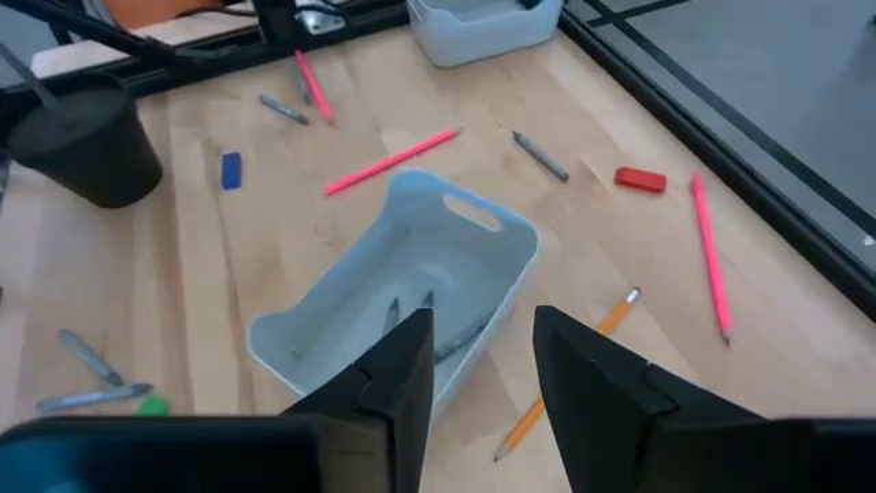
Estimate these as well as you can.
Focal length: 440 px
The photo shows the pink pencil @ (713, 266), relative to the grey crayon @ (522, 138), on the right.
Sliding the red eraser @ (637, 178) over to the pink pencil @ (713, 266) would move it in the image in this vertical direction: down.
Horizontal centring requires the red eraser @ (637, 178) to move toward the left.
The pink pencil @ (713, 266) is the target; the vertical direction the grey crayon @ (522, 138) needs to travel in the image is down.
